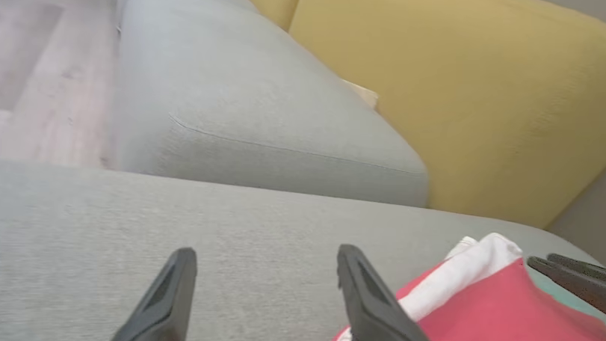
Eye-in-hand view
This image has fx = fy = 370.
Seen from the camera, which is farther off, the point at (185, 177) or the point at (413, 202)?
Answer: The farther one is the point at (413, 202).
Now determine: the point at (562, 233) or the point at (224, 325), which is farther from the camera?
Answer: My answer is the point at (562, 233).
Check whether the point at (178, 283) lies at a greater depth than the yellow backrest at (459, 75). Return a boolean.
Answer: False
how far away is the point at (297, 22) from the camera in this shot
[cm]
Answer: Its depth is about 152.0 centimeters.
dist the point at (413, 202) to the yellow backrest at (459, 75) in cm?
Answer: Roughly 28.5 centimeters in a straight line.
